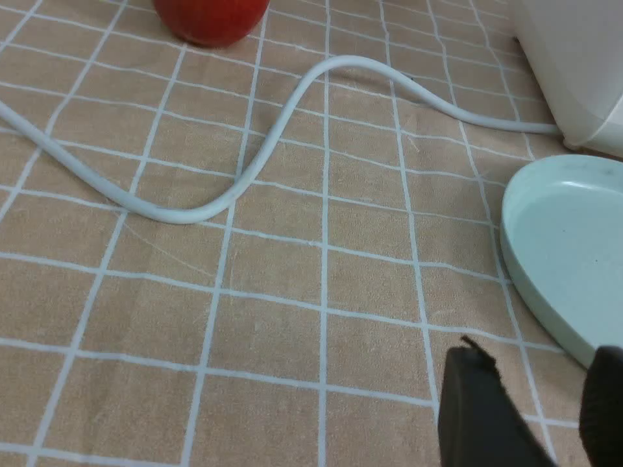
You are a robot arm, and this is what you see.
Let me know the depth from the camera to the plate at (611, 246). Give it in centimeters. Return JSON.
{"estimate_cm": 34.6}
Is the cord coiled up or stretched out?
Stretched out in loose curves
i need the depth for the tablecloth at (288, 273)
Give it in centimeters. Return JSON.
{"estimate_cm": 26.5}
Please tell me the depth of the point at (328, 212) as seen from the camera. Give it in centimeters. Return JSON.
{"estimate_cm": 30.3}
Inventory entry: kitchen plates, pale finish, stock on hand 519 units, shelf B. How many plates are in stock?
The entry lists 519 units in stock.
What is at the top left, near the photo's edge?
It is a round, shiny red object, only partly in view.
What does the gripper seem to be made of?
Black plastic or rubber
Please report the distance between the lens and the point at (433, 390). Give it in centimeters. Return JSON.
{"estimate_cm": 24.6}
